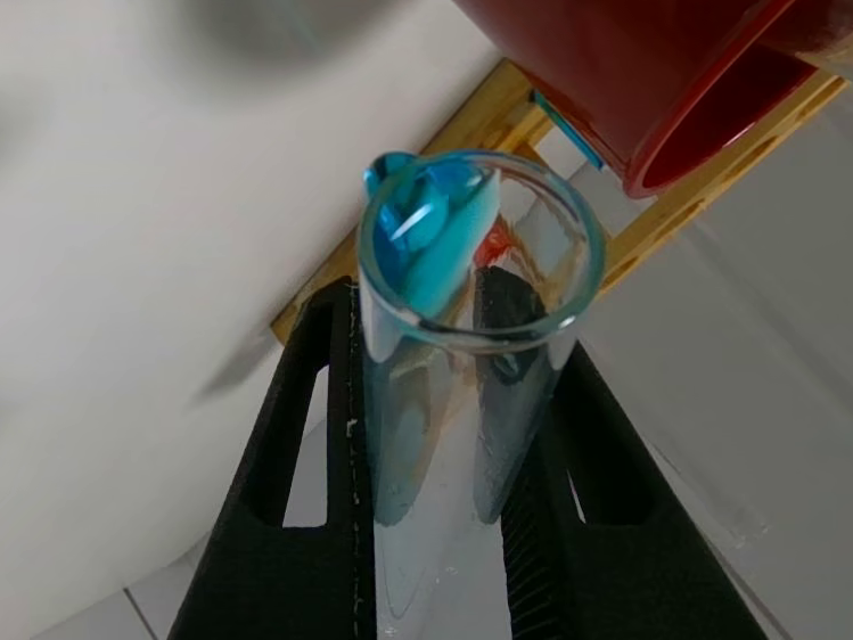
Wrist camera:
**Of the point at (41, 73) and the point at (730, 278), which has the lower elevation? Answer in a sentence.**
The one that's lower is the point at (41, 73).

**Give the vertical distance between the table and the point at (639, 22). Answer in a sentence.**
Measured up from the table, the point at (639, 22) is at 3 inches.

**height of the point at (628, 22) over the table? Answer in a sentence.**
Measured up from the table, the point at (628, 22) is at 3 inches.

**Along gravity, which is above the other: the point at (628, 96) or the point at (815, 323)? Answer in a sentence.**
Of the point at (628, 96) and the point at (815, 323), the point at (815, 323) is higher.

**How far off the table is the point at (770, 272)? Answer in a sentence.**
The point at (770, 272) is 5 inches above the table.

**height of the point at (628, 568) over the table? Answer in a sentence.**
The point at (628, 568) is 5 inches above the table.

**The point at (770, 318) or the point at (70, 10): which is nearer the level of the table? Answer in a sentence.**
Of the point at (770, 318) and the point at (70, 10), the point at (70, 10) is lower.

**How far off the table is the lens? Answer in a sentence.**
The camera is 5 inches above the table.

